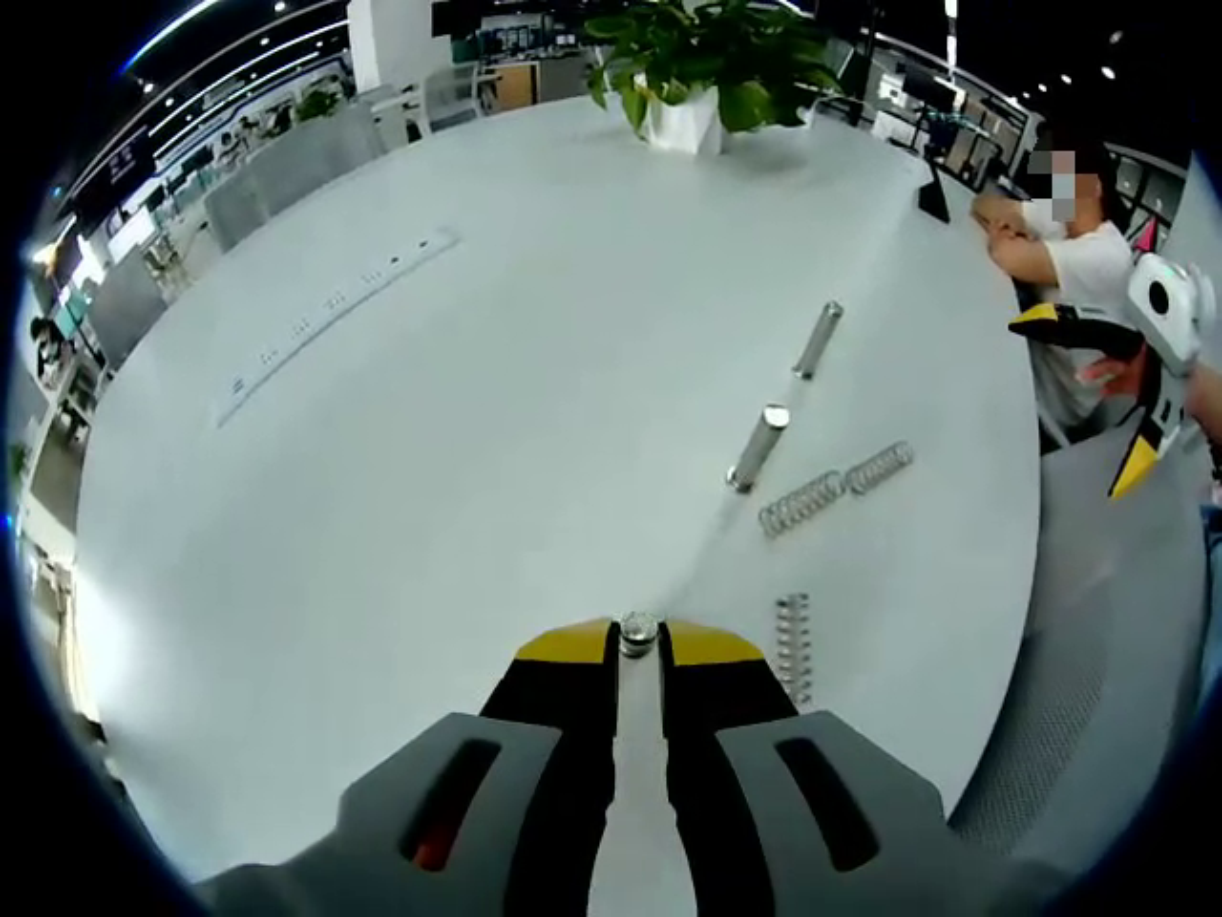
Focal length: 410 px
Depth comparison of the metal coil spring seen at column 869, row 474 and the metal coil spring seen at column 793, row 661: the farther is the metal coil spring seen at column 869, row 474.
